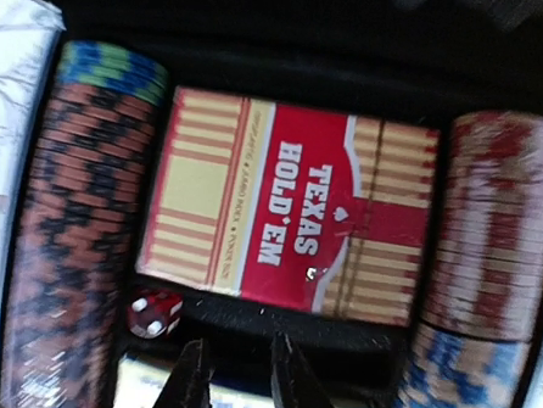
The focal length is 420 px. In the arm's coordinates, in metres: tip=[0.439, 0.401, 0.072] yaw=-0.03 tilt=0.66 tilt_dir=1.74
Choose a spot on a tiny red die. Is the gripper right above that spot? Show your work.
Tiny red die: pixel (155, 309)
Going straight down, the gripper lands at: (257, 323)
Gap right in the picture ≈ -0.035 m
Gap up in the picture ≈ 0.004 m
Picture right, in the arm's axes = (cos(yaw), sin(yaw)) = (cos(-0.03), sin(-0.03)) = (1.000, -0.030)
Picture up, in the arm's axes = (-sin(yaw), cos(yaw)) = (0.030, 1.000)
Move = gap right × picture right + gap up × picture up = -0.035 × (1.000, -0.030) + 0.004 × (0.030, 1.000) = (-0.035, 0.005) m
Goal = tip + move = (0.439, 0.401) + (-0.035, 0.005) = (0.404, 0.406) m
Distance to move = √((-0.035)² + 0.005²) = 0.035 m
Lined up (within 0.02 m)? 0.035 ≥ 0.02, so no
